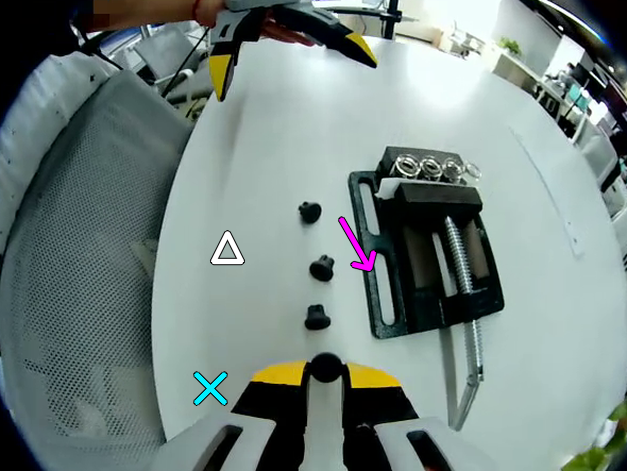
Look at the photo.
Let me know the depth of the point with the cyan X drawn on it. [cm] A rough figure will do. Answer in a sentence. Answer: The point with the cyan X drawn on it appears at a camera distance of 13 centimeters.
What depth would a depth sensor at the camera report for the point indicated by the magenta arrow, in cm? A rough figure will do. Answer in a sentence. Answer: Relative to the camera, the point indicated by the magenta arrow sits at a depth of 17 centimeters.
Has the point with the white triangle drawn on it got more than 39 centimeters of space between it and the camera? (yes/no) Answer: No
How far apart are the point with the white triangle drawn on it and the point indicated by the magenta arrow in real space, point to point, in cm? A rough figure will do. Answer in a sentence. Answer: In the real scene, the point with the white triangle drawn on it and the point indicated by the magenta arrow are separated by 12 centimeters, point to point.
